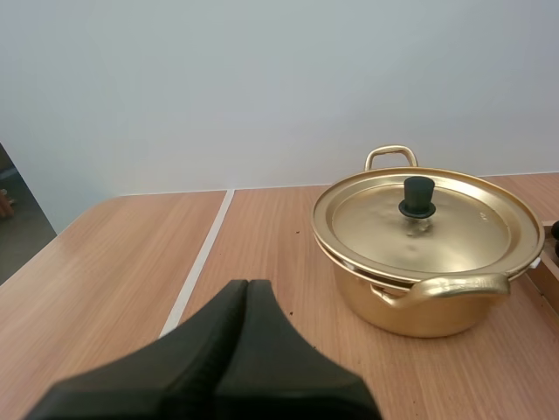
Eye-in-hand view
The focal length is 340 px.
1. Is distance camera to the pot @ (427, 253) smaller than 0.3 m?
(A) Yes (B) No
(A)
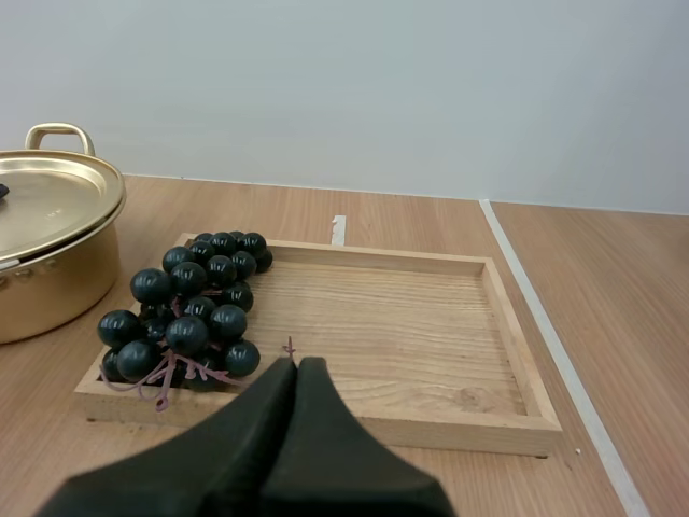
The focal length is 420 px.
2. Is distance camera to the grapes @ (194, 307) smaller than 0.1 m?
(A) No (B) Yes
(A)
